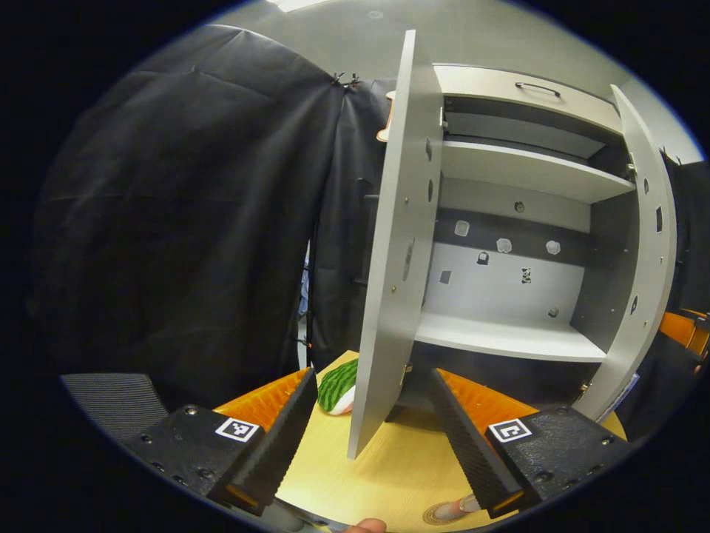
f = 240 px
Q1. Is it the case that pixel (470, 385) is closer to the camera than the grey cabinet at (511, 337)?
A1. Yes

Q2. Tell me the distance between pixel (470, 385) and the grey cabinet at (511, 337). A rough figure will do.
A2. 432 mm

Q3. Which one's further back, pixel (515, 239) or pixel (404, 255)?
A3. Pixel (515, 239)

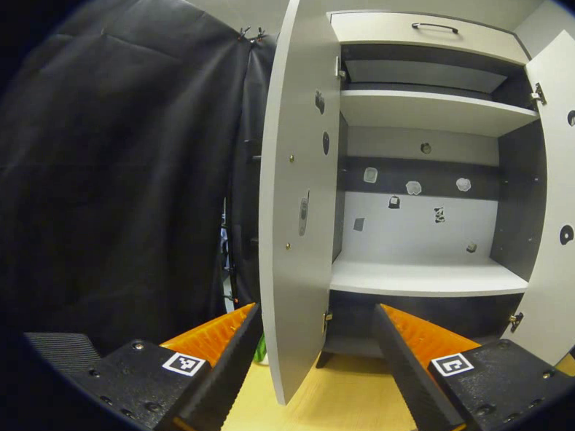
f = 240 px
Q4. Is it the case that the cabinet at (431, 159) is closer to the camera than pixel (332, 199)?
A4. No

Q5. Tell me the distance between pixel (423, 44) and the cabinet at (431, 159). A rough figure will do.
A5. 369 mm

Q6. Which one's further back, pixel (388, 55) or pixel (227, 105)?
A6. Pixel (227, 105)

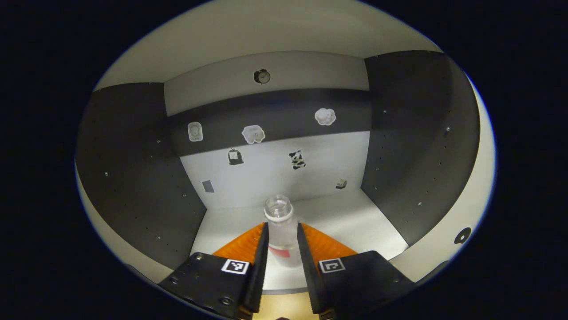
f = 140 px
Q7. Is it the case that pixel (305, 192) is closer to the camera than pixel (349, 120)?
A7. No

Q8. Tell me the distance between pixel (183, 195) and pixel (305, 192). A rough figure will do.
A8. 322 mm

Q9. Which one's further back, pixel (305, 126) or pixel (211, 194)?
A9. Pixel (211, 194)

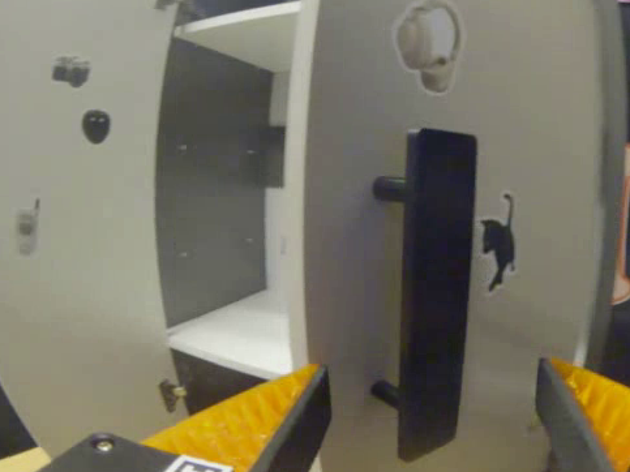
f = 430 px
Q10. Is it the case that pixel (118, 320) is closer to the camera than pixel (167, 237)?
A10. Yes

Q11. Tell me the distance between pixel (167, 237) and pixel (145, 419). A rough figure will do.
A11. 267 mm

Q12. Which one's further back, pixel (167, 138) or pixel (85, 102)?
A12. Pixel (167, 138)

